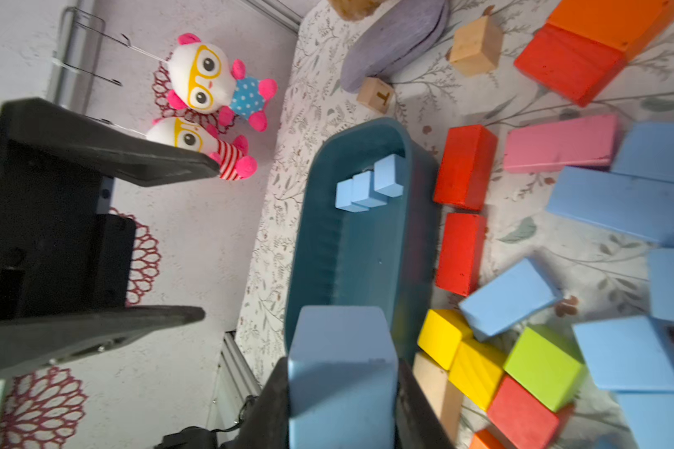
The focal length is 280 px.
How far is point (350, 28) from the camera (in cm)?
46.2
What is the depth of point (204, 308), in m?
0.666
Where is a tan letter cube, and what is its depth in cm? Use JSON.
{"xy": [374, 95], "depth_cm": 33.5}
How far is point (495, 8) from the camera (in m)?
0.255
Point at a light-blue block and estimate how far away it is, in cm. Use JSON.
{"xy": [340, 382], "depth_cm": 7.3}
